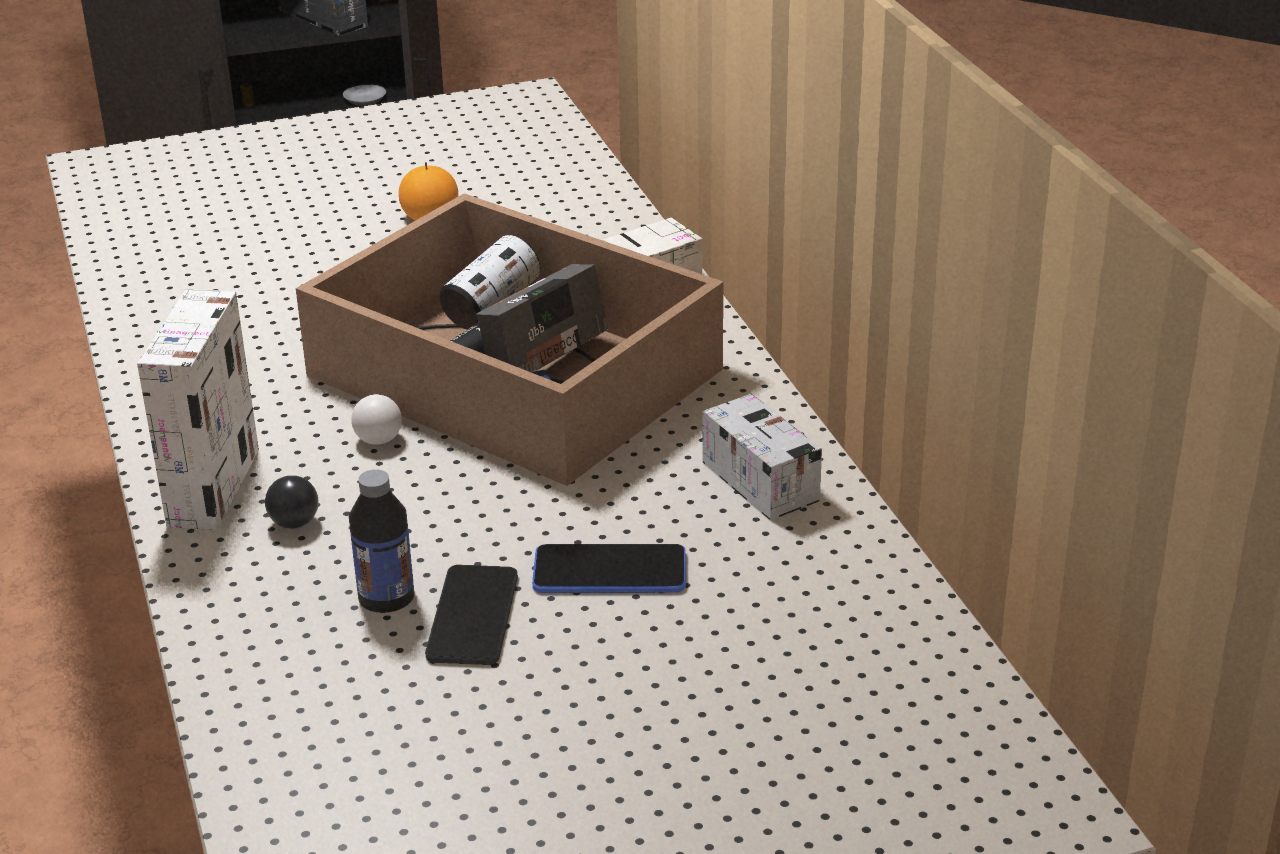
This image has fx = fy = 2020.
(1) How much is the distance from the box near (762, 456) to the phone near (472, 615)?
1: 0.36 m 2: 0.16 m
Solution: 1
(2) What is the depth value of the phone near (472, 615)?
1: 2.02 m 2: 3.64 m
Solution: 1
(3) For pixel (539, 337) and pixel (429, 636), how much farther from the camera is the first?
1: 0.21 m 2: 0.63 m 3: 0.36 m 4: 0.12 m
Solution: 3
(4) Would you say pixel (926, 56) lies more than 3.1 m from where the camera is?
1: Yes 2: No
Solution: 2
(5) What is the distance between pixel (429, 636) and pixel (263, 517), measured point to point?
1: 0.20 m 2: 0.13 m 3: 0.29 m 4: 0.09 m
Solution: 3
